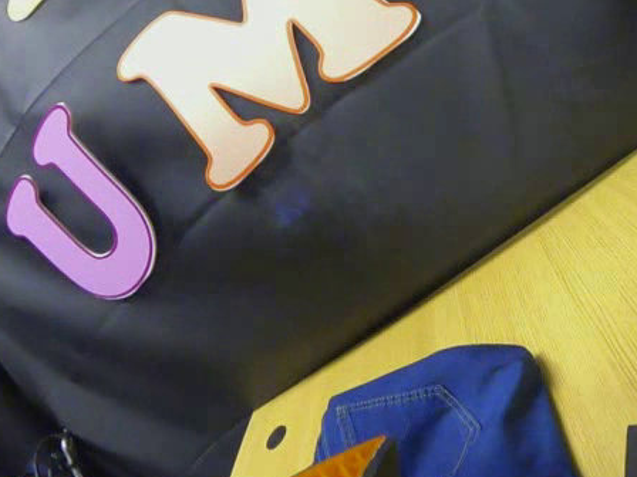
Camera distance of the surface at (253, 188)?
Its depth is about 70.1 centimetres.
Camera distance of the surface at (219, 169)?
Its depth is about 70.1 centimetres.
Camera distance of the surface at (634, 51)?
Its depth is about 51.8 centimetres.
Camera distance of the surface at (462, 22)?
Its depth is about 57.3 centimetres.
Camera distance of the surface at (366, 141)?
Its depth is about 64.5 centimetres.
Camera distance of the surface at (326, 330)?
Its depth is about 78.1 centimetres.
